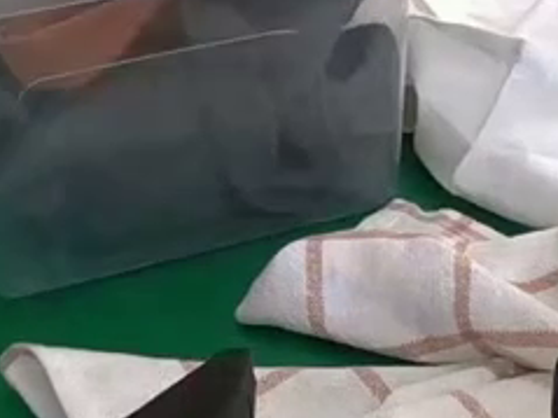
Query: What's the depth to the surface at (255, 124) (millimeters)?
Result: 349
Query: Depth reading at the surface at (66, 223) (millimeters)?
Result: 358
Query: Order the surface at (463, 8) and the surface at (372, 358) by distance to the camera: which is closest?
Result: surface at (372, 358)
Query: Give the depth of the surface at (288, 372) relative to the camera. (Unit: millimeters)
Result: 286
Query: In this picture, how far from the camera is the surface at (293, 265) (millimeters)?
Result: 309
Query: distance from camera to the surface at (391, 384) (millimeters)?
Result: 277
